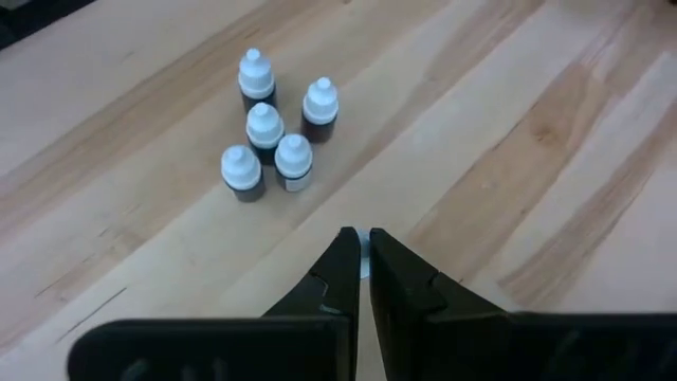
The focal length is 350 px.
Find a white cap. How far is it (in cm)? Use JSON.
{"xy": [255, 78], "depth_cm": 16.4}
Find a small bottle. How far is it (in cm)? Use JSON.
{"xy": [321, 100], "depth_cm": 16.1}
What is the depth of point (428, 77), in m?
0.223
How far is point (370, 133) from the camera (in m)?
0.206
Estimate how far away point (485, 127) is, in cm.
21.7
